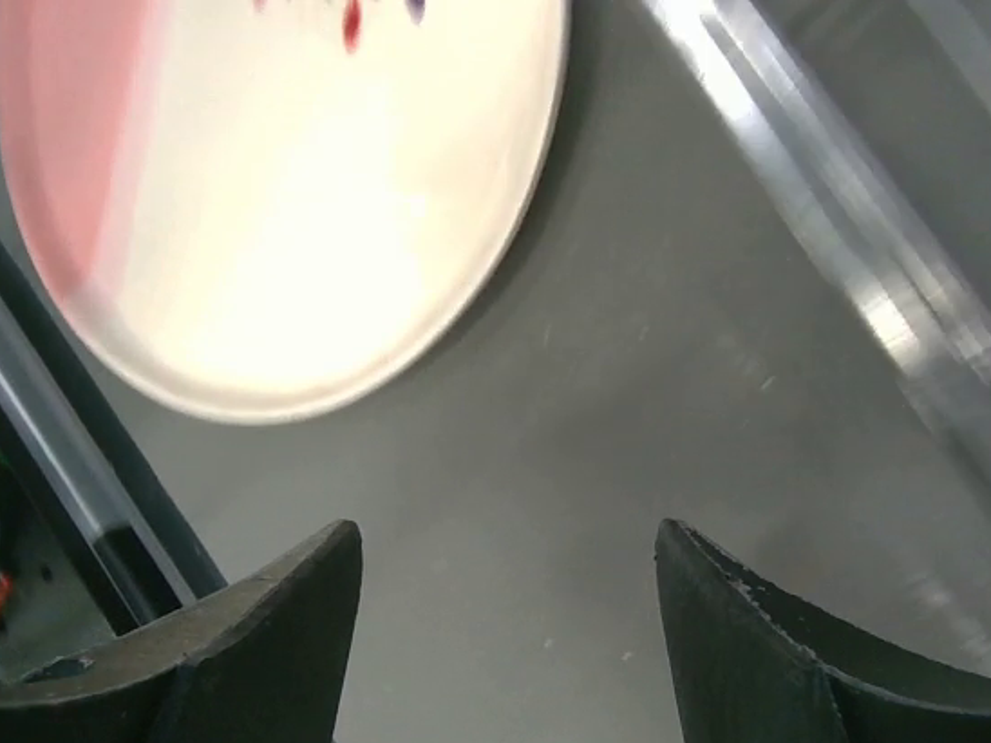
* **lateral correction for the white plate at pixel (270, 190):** Left
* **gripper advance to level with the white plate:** 11.9 cm
